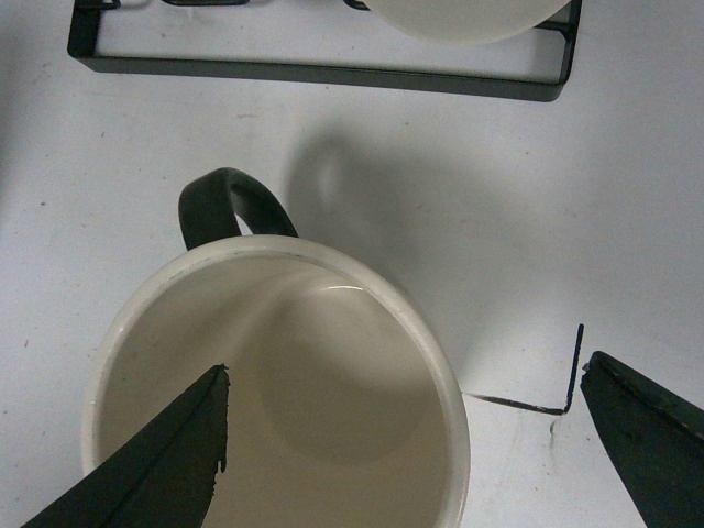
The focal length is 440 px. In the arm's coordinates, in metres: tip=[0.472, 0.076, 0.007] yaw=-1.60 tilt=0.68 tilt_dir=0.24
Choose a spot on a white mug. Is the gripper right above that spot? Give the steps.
White mug: at (348, 435)
Spot straight below the gripper: (411, 348)
Error right in the image: about -0.026 m
Error up in the image: about -0.035 m
Image right, in the arm's axes = (cos(yaw), sin(yaw)) = (cos(-1.60), sin(-1.60)) = (-0.029, -1.000)
Image up, in the arm's axes = (-sin(yaw), cos(yaw)) = (1.000, -0.029)
Move = error right * image right + error up * image up = -0.026 * (-0.029, -1.000) + (-0.035) * (1.000, -0.029) = (-0.034, 0.027) m
Target = tip + move = (0.472, 0.076) + (-0.034, 0.027) = (0.438, 0.103) m
Distance to move = sqrt((-0.034)^2 + 0.027^2) = 0.043 m
Lined up (within 0.02 m)? 0.043 >= 0.02, so no
